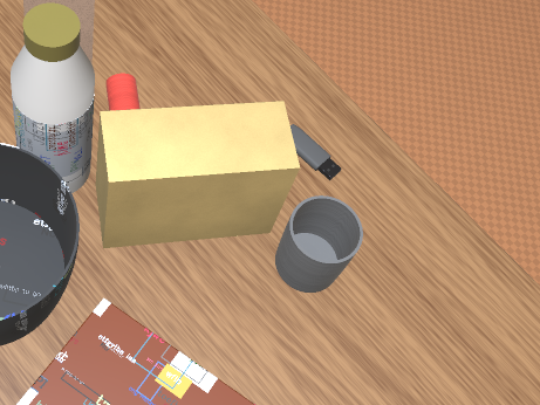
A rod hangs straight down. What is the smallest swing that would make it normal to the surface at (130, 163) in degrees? 0
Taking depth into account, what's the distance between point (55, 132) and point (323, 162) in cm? 20
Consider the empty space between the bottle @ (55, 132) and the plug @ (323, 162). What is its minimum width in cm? 14
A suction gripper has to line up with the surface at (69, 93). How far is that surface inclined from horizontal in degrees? 70
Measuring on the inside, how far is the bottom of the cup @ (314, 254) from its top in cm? 5
